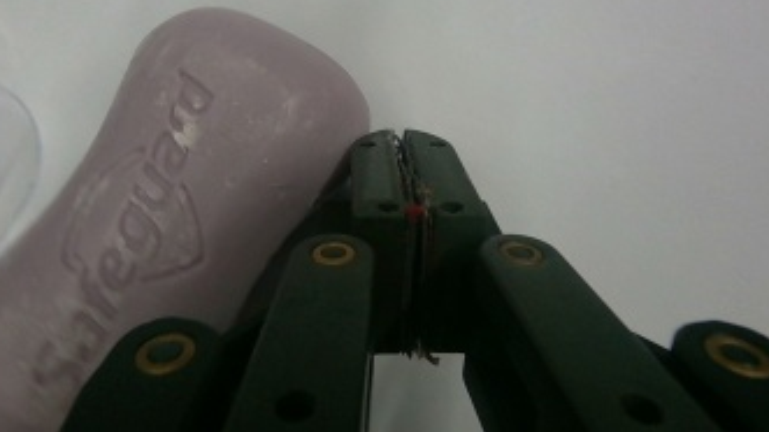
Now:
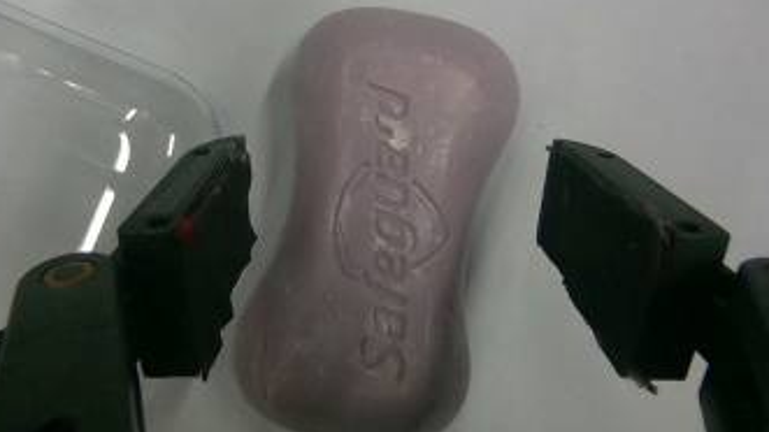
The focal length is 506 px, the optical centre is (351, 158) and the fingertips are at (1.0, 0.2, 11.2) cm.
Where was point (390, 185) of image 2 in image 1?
[156, 181]
